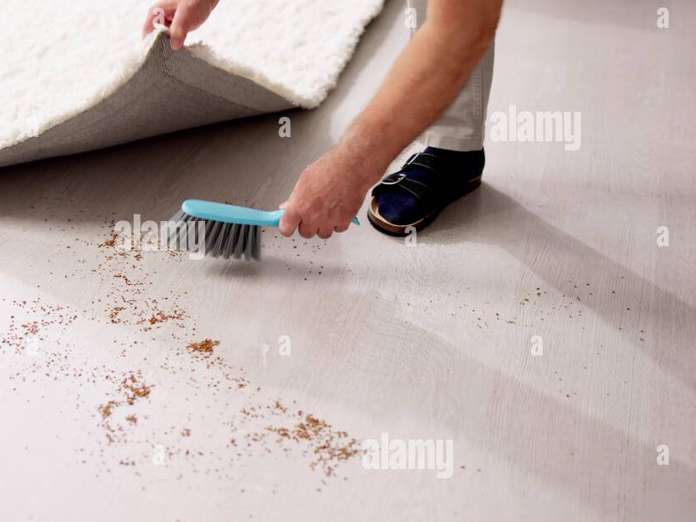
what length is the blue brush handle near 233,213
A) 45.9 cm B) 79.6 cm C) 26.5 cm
C

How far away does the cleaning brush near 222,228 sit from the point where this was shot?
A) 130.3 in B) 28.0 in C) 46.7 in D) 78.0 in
D

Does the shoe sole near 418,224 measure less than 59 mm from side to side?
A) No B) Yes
A

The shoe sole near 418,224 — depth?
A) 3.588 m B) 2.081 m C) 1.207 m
B

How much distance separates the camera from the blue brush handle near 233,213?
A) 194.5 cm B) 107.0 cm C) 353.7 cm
A

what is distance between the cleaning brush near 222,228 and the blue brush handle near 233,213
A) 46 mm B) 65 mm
A

